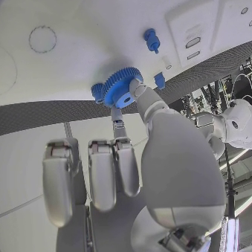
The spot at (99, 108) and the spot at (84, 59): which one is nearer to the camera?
spot at (84, 59)

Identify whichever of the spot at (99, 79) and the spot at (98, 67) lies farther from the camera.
spot at (99, 79)

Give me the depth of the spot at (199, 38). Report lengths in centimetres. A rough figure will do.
10

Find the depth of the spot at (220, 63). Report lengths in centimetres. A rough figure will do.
20

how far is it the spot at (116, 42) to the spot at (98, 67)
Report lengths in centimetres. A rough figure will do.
4

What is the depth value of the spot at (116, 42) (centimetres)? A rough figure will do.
9

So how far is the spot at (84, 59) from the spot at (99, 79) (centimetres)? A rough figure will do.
4

